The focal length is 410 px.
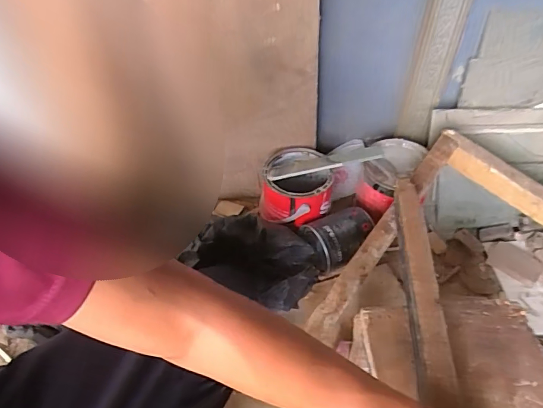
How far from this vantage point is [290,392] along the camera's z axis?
0.334 m

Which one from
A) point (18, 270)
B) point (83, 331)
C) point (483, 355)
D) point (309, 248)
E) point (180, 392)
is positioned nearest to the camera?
point (18, 270)

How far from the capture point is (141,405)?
461 mm

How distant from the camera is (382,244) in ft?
2.266

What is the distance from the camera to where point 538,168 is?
35.89 inches

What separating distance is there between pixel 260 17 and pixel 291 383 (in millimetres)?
647

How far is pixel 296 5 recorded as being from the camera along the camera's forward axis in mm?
713

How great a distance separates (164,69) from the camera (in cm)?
87.3

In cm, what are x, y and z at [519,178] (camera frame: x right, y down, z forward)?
(47.2, -4.8, 77.7)

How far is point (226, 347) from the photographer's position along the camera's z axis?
309 mm

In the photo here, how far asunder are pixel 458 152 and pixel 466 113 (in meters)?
0.143

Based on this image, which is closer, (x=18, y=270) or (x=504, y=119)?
(x=18, y=270)

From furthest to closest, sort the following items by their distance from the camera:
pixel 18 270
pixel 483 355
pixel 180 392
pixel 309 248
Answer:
pixel 309 248, pixel 483 355, pixel 180 392, pixel 18 270

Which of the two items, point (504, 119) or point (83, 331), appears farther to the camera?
point (504, 119)

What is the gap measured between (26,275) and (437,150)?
29.06 inches

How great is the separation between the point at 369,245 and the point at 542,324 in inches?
15.32

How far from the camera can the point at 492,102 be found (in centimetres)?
89.9

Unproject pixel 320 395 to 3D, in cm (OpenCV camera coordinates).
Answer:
(4.1, 16.1, 34.4)

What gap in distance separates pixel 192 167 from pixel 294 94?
0.313m

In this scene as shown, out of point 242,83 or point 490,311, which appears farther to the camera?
point 242,83

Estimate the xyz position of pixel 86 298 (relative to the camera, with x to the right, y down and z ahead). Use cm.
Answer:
(-11.2, 5.7, 24.6)

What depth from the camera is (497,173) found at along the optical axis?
78.9 centimetres

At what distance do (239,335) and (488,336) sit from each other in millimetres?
398
